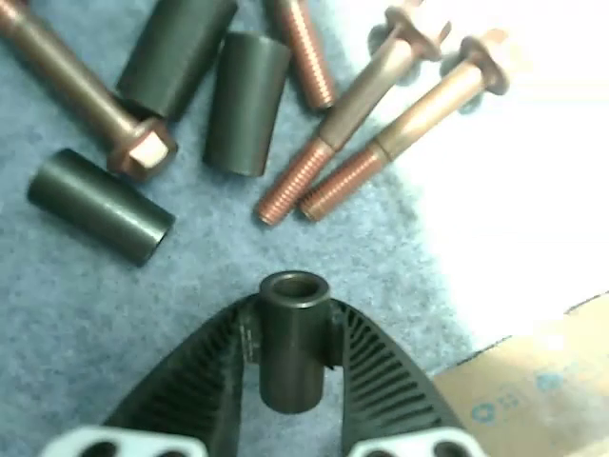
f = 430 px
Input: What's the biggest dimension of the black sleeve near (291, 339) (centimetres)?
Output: Tip to tip, the black sleeve near (291, 339) measures about 3.9 centimetres.
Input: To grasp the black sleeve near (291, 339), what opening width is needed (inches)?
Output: A gripper closing on the black sleeve near (291, 339) needs an opening of about 0.7 inches.
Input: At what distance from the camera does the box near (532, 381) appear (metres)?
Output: The box near (532, 381) lies at roughly 0.135 metres from the camera.
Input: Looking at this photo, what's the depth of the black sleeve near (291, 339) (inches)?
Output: The black sleeve near (291, 339) appears at a camera distance of 4.4 inches.
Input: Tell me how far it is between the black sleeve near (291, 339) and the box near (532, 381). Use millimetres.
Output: A string stretched from the black sleeve near (291, 339) to the box near (532, 381) would measure 80 millimetres.
